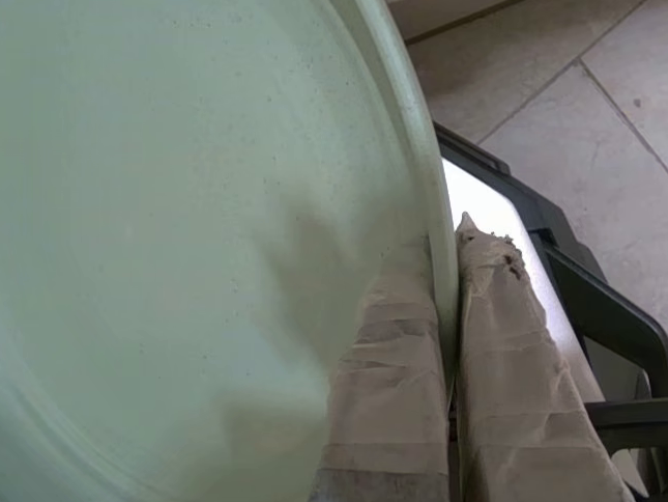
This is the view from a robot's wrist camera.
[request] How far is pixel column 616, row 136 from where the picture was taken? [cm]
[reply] 63.2 cm.
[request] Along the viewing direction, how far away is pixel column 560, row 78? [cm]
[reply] 65.2 cm.
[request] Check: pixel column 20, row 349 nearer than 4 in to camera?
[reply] No.
